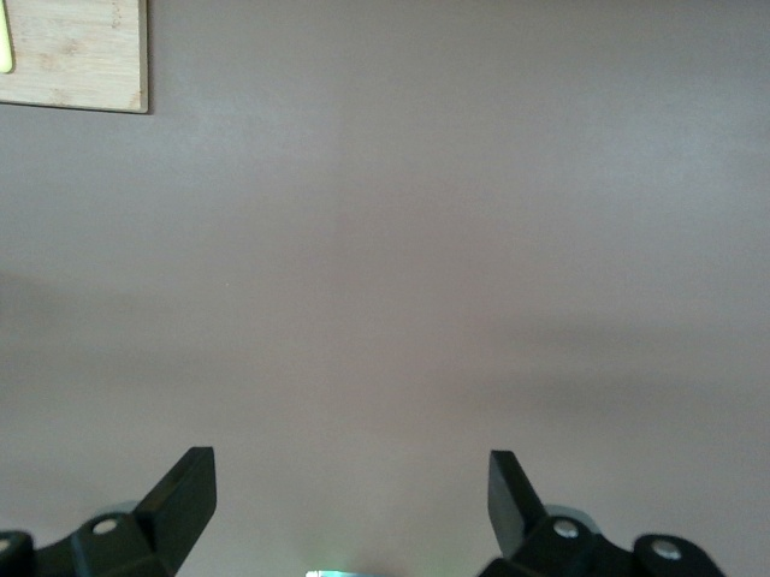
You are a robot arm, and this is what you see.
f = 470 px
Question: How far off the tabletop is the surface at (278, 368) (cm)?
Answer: Its height is 0.0 centimeters.

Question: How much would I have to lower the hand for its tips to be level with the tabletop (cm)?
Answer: The drop is 43.1 centimeters.

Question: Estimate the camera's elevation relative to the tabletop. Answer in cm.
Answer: The camera is at 58.0 centimeters.

